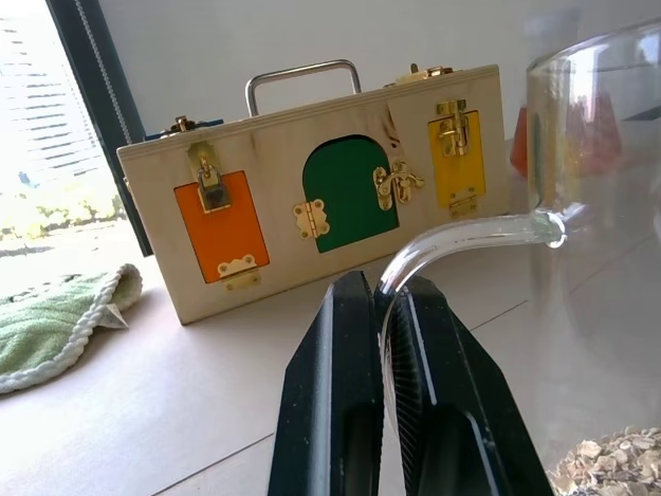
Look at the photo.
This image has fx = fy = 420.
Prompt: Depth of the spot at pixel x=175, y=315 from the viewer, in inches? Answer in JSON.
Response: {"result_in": 12.5}

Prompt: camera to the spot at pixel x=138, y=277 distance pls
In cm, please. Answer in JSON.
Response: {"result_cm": 36.9}

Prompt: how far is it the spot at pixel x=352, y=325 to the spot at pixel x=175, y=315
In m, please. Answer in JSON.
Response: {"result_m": 0.279}

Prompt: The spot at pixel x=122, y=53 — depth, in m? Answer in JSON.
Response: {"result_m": 0.570}

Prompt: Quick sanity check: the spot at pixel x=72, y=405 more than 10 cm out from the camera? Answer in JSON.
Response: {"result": true}

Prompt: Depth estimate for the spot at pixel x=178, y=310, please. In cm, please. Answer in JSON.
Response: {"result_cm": 29.7}

